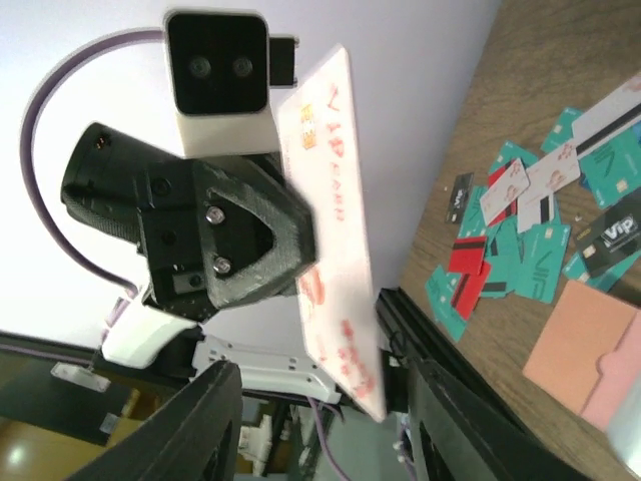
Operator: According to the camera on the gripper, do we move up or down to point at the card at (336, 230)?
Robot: Pointing the TCP at the card at (336, 230) means moving it in the image up.
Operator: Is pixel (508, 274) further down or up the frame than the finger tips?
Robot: Pixel (508, 274) is further up in the frame.
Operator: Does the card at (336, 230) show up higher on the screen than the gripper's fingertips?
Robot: Yes.
